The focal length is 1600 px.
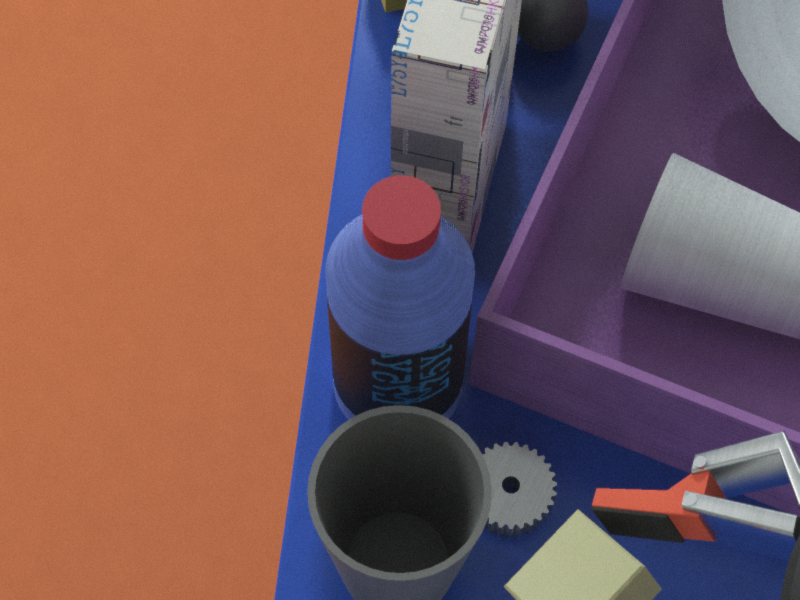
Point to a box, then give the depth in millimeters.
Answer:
(453, 99), 646 millimeters

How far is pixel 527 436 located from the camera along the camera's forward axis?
2.455 ft

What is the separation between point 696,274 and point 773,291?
35 millimetres

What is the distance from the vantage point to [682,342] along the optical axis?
0.767m

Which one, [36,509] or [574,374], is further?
[36,509]

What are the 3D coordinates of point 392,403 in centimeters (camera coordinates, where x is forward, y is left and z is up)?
(70.4, 0.3, -4.5)

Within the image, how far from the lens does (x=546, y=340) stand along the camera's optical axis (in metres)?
0.688

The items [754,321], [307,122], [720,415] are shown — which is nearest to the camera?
[720,415]

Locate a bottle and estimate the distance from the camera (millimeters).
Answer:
[399, 302], 632 millimeters

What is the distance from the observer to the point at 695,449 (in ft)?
2.349

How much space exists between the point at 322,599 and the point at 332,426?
8.3cm

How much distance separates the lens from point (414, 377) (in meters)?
0.680

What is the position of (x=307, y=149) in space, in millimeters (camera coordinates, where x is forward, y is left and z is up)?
(1816, 105, 170)

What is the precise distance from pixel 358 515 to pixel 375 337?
0.104m

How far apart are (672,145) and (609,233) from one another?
62 millimetres

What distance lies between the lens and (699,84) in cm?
83.2

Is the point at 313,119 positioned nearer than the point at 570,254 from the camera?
No

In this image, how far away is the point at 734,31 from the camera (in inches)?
31.00

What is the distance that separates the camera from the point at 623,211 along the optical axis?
0.798 m
